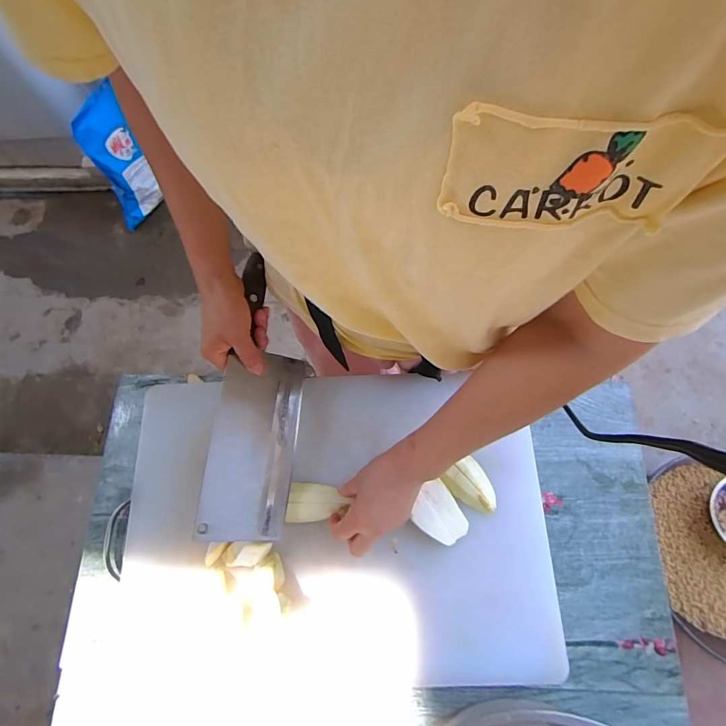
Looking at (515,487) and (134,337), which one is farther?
(134,337)

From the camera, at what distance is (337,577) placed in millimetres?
462

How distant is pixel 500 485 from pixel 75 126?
1.36 m

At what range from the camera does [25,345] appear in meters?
1.34

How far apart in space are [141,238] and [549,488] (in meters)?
1.50

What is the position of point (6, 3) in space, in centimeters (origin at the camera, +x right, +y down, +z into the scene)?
(-20.6, -20.8, 23.2)

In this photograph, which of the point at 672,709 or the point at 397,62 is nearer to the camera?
the point at 397,62

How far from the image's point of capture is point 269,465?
18.11 inches

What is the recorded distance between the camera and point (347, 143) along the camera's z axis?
168 millimetres

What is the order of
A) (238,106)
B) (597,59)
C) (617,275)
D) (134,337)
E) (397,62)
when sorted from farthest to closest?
1. (134,337)
2. (617,275)
3. (238,106)
4. (397,62)
5. (597,59)

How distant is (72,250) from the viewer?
4.686 feet

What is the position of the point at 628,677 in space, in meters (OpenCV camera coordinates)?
(0.289, 0.343, 0.440)

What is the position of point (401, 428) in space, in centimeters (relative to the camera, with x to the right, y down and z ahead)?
(4.9, 8.3, 51.0)

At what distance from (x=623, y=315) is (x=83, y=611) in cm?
62.5

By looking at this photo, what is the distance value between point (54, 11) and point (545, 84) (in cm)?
29.3

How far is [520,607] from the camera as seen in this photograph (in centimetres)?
45.0

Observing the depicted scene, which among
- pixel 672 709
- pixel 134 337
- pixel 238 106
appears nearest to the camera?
pixel 238 106

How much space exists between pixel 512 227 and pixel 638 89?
5.7 cm

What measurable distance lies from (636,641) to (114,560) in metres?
0.61

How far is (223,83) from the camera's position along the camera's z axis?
0.552 feet

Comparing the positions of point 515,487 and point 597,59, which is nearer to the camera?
point 597,59

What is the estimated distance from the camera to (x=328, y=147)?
173mm

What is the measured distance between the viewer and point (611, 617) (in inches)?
17.94
